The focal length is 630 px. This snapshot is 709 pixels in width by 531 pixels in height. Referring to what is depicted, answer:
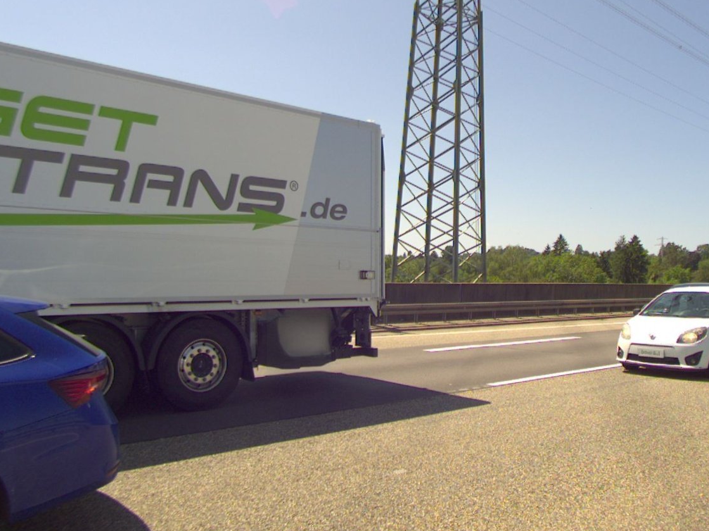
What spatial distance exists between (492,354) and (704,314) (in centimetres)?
407

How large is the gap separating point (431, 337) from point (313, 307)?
27.6ft

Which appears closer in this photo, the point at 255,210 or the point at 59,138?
the point at 59,138

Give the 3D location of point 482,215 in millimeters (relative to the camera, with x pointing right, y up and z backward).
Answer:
(11898, 4435, -57739)

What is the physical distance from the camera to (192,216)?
726 centimetres

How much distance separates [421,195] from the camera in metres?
55.2

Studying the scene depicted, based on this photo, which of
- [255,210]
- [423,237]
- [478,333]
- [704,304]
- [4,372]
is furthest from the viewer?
[423,237]

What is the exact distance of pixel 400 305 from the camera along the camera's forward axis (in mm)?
19689

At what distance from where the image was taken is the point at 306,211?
817 cm

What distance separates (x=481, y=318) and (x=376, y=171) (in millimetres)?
14865

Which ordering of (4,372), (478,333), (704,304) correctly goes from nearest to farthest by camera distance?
1. (4,372)
2. (704,304)
3. (478,333)

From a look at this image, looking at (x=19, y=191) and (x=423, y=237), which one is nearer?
(x=19, y=191)

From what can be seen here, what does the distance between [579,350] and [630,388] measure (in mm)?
4809

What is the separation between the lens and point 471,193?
55366mm

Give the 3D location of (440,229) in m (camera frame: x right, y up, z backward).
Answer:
(7.42, 3.00, -53.84)

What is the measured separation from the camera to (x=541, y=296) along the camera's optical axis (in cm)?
2612

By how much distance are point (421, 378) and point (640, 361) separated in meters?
3.90

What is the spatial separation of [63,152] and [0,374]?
3666 millimetres

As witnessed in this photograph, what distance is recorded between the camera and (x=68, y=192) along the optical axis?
21.1 ft

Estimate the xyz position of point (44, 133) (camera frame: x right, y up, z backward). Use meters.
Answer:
(-3.01, 1.23, -6.32)

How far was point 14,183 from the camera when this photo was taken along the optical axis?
614 cm

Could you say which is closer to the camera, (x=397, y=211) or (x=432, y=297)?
(x=432, y=297)

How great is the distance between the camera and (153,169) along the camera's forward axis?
22.8 ft
